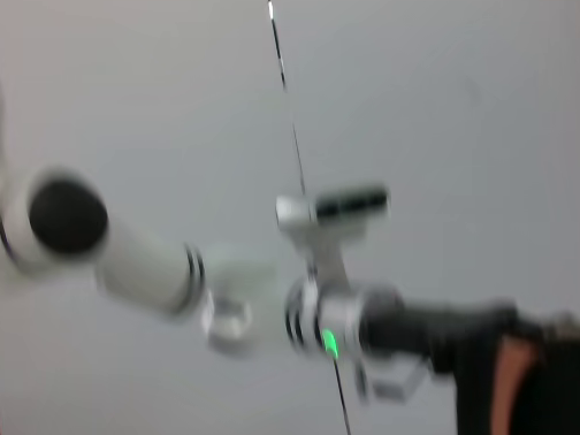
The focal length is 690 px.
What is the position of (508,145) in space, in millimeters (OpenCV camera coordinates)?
(281, -93, 887)

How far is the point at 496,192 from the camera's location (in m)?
0.884

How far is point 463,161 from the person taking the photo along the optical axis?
0.884 meters

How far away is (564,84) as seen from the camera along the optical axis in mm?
894

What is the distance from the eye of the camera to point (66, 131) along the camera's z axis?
86.5cm

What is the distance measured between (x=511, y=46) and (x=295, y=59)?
28.2cm

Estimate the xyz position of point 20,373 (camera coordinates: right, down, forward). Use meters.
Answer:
(-0.317, 0.184, 0.850)

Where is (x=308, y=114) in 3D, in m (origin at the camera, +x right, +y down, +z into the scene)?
(0.024, -0.131, 0.879)

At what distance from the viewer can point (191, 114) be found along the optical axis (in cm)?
87.3

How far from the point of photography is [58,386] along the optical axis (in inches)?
33.49

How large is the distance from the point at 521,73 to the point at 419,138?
161 millimetres

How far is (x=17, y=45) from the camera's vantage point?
86.7 cm

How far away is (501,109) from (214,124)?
36.8cm

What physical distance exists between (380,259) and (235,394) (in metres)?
0.242

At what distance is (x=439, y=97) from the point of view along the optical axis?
0.887 meters

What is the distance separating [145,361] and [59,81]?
0.357m

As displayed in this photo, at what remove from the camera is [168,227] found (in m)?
0.864

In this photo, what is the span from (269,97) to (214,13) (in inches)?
4.94
